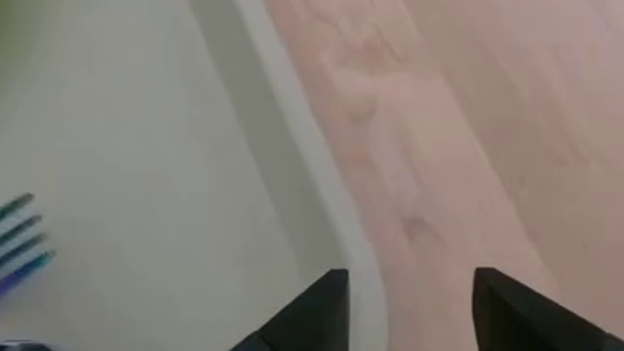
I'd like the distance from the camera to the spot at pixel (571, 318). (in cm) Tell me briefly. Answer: Seen from the camera, the spot at pixel (571, 318) lies at a depth of 7.6 cm.
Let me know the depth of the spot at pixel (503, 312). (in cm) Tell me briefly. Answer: In camera coordinates, the spot at pixel (503, 312) has a depth of 8.3 cm.
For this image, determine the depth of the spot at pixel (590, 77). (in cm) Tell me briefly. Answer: Seen from the camera, the spot at pixel (590, 77) lies at a depth of 22.7 cm.
